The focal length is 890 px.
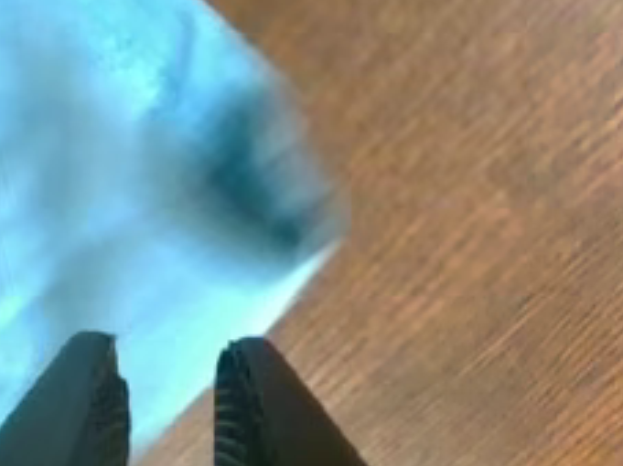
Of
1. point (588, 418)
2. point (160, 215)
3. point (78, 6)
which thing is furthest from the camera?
point (588, 418)

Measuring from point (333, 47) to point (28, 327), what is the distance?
9.0 cm

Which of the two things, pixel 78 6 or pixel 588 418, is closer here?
pixel 78 6

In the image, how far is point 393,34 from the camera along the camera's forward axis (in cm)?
16.0

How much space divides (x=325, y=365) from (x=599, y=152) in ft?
0.231

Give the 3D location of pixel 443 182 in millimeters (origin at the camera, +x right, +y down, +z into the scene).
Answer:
(24, -10, 175)

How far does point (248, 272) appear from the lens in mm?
185

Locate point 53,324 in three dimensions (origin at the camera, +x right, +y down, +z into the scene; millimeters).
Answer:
(-57, 20, 190)

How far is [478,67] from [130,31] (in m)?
0.063

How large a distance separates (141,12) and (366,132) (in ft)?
0.155

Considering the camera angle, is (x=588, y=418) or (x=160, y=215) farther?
(x=588, y=418)

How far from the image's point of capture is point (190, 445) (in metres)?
0.210

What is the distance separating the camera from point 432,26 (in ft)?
0.522

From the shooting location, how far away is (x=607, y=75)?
0.164 meters

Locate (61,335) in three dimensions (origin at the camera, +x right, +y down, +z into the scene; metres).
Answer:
(-0.055, 0.023, 0.192)

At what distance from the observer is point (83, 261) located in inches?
7.22

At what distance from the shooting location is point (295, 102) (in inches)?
6.55

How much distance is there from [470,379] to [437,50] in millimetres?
74

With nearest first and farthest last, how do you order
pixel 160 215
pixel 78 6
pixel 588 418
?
pixel 78 6
pixel 160 215
pixel 588 418

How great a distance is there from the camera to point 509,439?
20.6 centimetres

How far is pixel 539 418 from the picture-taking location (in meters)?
0.202
